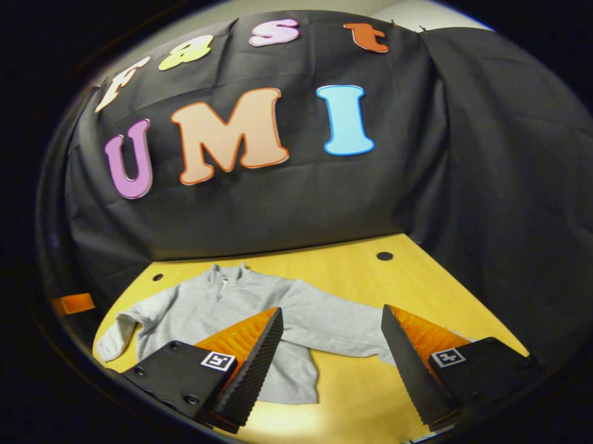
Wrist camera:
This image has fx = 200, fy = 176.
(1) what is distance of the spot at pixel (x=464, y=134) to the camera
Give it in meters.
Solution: 0.485 m
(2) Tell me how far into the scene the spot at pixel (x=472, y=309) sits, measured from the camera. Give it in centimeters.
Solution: 26.6 cm
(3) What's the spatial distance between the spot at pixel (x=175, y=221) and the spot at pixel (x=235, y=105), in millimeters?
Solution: 496 mm
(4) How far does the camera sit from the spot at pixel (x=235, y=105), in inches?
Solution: 20.7 in
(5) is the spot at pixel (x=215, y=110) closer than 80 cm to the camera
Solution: Yes
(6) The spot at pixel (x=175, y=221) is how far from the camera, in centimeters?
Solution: 63.5 cm
